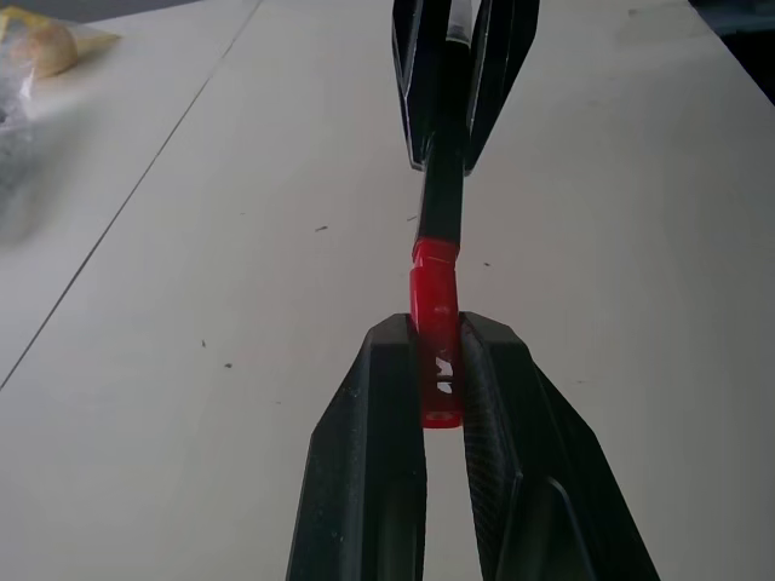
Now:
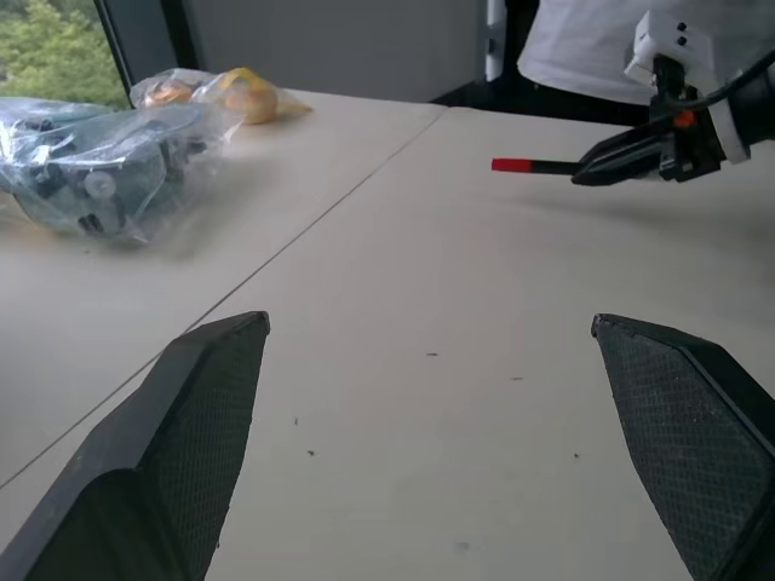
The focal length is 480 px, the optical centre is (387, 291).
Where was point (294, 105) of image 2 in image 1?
[97, 39]
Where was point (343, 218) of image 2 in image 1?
[189, 134]
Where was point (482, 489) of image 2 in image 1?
hidden
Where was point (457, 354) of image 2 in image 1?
[345, 218]
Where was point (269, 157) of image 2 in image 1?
[87, 103]
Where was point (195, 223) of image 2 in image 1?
[26, 197]
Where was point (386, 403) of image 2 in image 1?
[289, 290]
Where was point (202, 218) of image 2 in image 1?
[32, 189]
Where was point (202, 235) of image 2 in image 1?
[39, 206]
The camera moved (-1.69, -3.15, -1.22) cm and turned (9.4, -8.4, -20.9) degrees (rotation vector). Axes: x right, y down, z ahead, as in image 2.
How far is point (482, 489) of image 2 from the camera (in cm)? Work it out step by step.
Same point in image 1: hidden, so can't triangulate
Depth by eye ~ 20.6 cm
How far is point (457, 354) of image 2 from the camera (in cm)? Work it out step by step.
Same point in image 1: (345, 218)
Lens distortion: small
Without the rotation = (345, 218) rotated by (-9.4, 8.4, 20.9) degrees = (429, 298)
Parallax in y = 298 - 354 = -56 px
Pixels from centre = 298 - 291 = 7 px
Depth = (focal length * move down - pixels from centre * move ahead) / parallax = (480 * (-3.15) - 7 * (-1.22)) / (-56) = (-1512 - (-8.54)) / (-56) = -1503.46 / (-56) = 26.8 cm
